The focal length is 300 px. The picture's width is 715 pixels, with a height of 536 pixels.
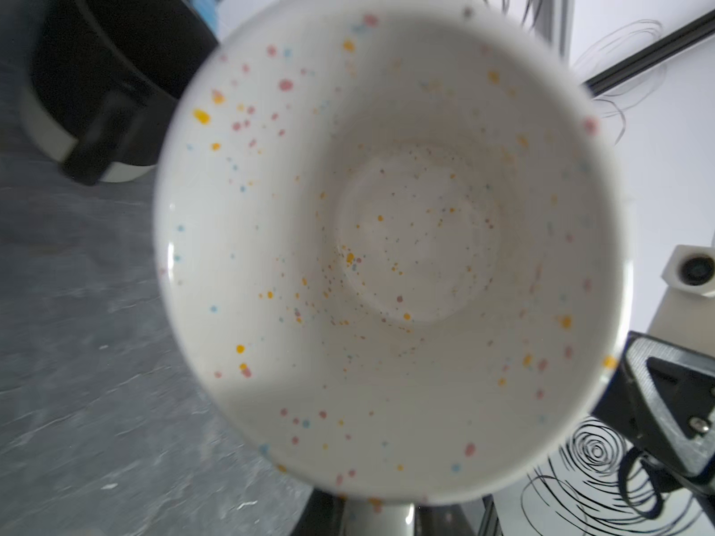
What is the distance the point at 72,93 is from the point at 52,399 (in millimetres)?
150

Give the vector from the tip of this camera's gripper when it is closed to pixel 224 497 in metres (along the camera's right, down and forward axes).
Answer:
(-0.100, 0.099, 0.125)

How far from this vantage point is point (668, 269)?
0.683 feet

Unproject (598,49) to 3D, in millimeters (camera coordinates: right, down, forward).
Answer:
(481, -408, 564)

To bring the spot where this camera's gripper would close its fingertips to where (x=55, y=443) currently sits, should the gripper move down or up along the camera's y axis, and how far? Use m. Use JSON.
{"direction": "down", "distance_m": 0.031}

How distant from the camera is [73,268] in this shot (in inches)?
7.81

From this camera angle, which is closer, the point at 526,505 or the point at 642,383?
the point at 642,383

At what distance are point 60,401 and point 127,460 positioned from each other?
47 millimetres

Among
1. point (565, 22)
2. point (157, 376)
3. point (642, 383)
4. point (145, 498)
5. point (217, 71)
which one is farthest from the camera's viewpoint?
point (565, 22)

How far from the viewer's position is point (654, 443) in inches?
6.24

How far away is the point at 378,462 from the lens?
64mm

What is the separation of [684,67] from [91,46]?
0.934 m

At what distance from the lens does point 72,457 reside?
169 mm

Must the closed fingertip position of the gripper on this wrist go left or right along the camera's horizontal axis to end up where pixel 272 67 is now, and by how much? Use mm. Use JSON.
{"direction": "left", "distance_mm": 24}

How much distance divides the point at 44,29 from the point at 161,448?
219 millimetres

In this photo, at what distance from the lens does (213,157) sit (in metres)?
0.067

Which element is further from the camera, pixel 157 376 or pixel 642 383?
pixel 157 376

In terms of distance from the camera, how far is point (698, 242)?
520mm

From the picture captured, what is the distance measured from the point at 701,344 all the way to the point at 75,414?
0.383 metres

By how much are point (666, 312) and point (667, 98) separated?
2.155ft

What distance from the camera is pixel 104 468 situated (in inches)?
6.96

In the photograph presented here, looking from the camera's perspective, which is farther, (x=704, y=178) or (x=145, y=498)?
(x=704, y=178)

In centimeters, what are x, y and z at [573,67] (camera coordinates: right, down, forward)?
(44.8, -38.9, 59.0)

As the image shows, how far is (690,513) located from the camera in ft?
1.571

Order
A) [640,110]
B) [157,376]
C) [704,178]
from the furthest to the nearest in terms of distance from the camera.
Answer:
[640,110]
[704,178]
[157,376]

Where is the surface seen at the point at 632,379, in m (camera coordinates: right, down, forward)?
(0.152, 0.057, 0.151)

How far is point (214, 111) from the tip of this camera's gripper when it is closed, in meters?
0.094
